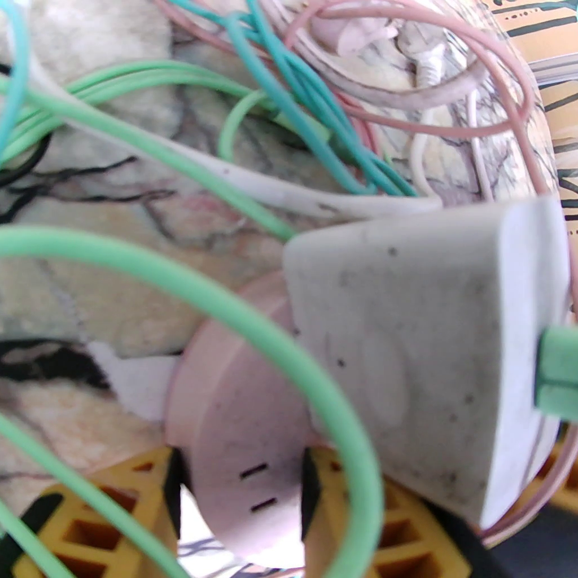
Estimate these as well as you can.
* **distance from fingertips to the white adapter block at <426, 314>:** 6.6 centimetres
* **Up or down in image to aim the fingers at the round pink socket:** up
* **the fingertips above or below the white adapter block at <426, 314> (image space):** below
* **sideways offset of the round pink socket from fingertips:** right by 0.4 centimetres
